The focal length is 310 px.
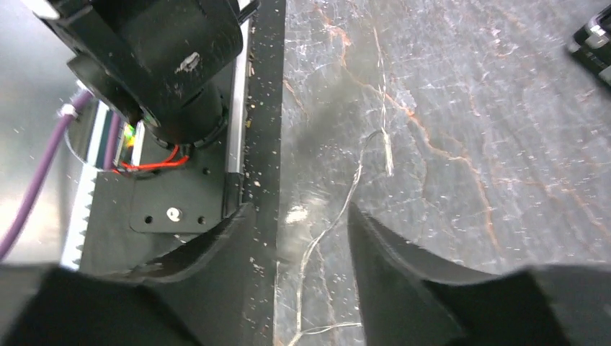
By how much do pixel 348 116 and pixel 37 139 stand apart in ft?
0.883

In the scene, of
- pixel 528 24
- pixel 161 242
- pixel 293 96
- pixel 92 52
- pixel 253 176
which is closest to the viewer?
pixel 92 52

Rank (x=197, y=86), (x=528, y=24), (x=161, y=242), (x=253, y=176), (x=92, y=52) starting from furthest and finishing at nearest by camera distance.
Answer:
(x=528, y=24) → (x=253, y=176) → (x=161, y=242) → (x=197, y=86) → (x=92, y=52)

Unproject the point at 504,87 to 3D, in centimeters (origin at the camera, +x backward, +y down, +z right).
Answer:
(-30.9, -8.7, 20.1)

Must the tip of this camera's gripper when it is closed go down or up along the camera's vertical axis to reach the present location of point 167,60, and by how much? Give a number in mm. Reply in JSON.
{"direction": "up", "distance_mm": 72}

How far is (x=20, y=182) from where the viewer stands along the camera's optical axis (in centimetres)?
24.9

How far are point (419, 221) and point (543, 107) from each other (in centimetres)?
18.0

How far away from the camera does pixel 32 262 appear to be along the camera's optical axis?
0.231m

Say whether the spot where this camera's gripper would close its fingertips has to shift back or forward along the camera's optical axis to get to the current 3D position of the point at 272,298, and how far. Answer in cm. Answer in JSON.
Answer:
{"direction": "forward", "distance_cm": 8.7}

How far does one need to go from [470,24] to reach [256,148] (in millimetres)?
267

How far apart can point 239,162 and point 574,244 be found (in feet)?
0.963

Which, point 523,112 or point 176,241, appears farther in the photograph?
point 523,112

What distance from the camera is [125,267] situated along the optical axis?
23.0cm

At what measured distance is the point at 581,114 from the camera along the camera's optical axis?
0.997ft

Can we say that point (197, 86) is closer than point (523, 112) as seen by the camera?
Yes

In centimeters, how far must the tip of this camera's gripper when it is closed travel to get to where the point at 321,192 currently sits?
11.5

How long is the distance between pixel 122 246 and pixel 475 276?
9.58 inches

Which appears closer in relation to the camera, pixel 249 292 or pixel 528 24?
pixel 249 292

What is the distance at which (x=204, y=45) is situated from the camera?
0.159 metres

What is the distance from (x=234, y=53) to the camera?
0.584 ft

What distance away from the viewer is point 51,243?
236 millimetres

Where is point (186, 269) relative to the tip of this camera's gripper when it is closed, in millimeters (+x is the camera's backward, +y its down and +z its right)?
(77, 5, -26)

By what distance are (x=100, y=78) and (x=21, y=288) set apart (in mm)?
141

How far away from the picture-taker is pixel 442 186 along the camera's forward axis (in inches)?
10.69

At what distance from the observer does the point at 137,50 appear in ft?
0.454

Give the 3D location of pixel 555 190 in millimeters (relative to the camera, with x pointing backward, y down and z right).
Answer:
(-277, 15, 226)

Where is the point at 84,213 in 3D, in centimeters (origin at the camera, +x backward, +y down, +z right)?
(-24.3, 3.0, -17.3)
